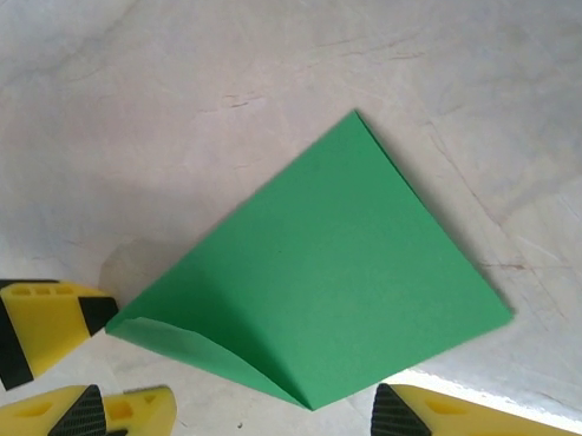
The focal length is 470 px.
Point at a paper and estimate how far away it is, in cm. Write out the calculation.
Position in the image: (331, 269)
Edges: (228, 217), (362, 389)
Apparent size = √((362 - 228)² + (389 - 217)²) = 218 px
Real size ≈ 9.7 cm
Distance from the camera = focal length × real size / apparent size = 470 × 9.7 / 218 = 20.9 cm
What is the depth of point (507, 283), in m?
0.159
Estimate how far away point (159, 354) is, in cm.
26.7
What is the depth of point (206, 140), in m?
0.220
